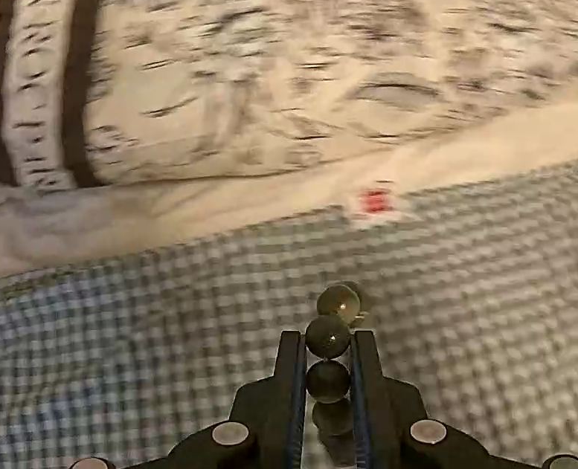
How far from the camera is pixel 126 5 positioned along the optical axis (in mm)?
353

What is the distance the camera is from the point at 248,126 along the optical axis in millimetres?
415

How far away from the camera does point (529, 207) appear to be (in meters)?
0.446

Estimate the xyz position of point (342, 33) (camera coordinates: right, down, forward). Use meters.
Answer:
(0.050, -0.198, 0.416)

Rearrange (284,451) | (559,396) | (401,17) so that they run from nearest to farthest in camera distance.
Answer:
(284,451) < (559,396) < (401,17)

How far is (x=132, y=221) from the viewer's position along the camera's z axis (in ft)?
1.546

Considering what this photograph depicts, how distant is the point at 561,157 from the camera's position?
479 millimetres

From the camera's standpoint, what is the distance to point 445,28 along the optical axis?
0.445 meters

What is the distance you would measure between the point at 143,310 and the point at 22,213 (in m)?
0.225

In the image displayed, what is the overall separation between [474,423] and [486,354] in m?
0.065

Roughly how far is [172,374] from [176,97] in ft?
0.788

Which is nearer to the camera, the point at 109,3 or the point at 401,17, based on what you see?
the point at 109,3

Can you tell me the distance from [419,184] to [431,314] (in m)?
0.153

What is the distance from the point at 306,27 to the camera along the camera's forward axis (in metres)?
0.409

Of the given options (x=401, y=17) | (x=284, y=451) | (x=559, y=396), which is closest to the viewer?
(x=284, y=451)

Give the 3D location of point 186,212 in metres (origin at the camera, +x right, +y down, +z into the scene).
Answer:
(-0.108, -0.022, 0.472)

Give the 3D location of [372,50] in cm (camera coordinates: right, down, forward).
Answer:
(8.1, -18.3, 42.4)

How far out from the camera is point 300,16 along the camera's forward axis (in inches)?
16.04

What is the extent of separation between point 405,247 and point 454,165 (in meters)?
0.128

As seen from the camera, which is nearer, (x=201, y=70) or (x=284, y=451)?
(x=284, y=451)

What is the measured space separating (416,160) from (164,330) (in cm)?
32.0

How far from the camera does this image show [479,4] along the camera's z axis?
45.9 centimetres

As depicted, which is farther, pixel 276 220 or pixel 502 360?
pixel 276 220
